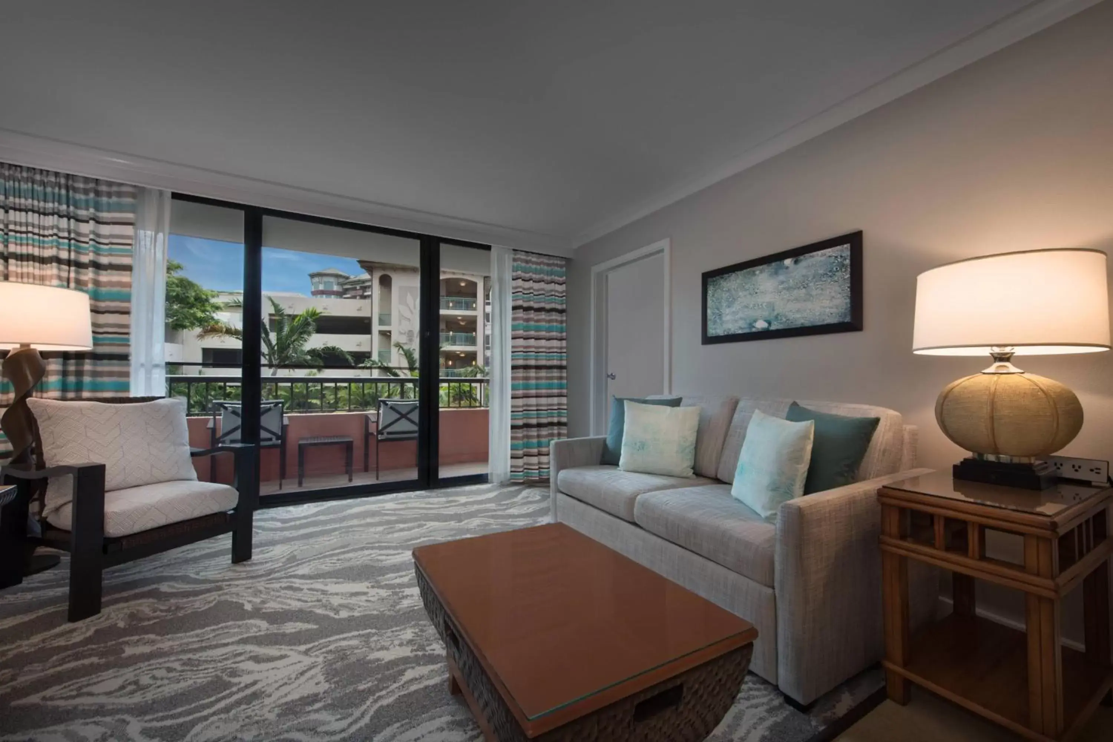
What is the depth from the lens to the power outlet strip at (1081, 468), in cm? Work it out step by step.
Opposite edges: (1044, 459), (1109, 466)
Physical size across the line of sight ≈ 20.4 cm
Size in pixels = √((1109 − 1044)² + (466 − 459)²) = 65 px
Focal length ≈ 450 px
Distance = focal length × physical size ÷ size in pixels = 450 × 20.4 ÷ 65 = 141.2 cm
